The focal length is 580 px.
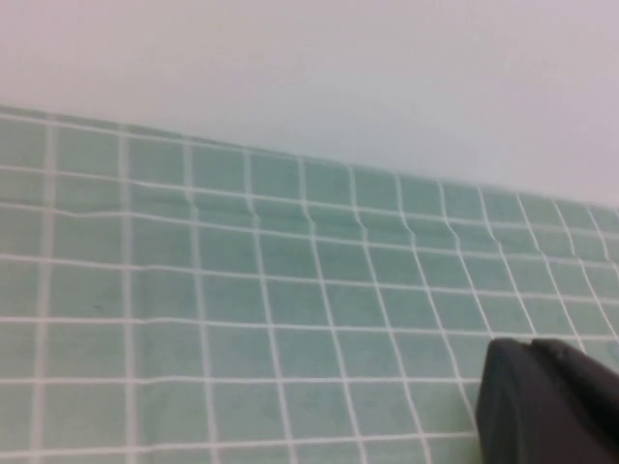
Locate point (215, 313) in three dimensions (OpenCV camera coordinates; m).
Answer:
(-0.057, 0.047, 0.376)

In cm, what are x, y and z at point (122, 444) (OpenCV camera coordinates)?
(-9.5, 10.7, 30.9)

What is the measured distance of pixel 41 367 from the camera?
0.315m

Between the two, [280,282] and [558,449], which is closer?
[558,449]

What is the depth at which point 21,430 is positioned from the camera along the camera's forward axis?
294 millimetres

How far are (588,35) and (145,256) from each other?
0.340 m

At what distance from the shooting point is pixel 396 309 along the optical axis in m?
0.422

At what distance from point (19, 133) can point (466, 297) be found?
0.339 metres

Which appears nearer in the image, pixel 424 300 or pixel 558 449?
pixel 558 449

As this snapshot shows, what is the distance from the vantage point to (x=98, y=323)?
341mm

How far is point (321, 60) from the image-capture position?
0.404 meters

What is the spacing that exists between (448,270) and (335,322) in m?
0.114

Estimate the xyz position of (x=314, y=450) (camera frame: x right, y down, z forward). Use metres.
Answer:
(0.007, 0.122, 0.340)

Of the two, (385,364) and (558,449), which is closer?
(558,449)

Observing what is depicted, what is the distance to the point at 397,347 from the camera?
400 mm

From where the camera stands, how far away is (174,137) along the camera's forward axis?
1.448 feet

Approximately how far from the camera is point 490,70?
428 millimetres

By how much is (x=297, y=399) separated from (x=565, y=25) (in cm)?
30.9

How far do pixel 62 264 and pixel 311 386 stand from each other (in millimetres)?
169

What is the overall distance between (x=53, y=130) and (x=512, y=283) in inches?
14.29

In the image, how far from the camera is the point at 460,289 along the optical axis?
0.452m
